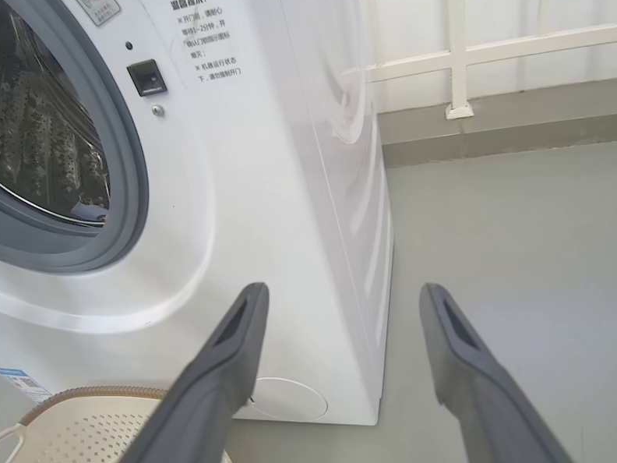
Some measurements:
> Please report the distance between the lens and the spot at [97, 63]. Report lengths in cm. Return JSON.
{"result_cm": 26.8}
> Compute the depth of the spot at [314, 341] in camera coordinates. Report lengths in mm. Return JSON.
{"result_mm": 384}
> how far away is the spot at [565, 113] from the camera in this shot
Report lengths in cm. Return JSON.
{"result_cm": 87.8}
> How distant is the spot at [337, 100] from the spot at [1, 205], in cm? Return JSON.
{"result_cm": 41.5}
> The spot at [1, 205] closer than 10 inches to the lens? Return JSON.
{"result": false}
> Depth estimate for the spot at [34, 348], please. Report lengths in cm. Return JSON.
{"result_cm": 51.2}
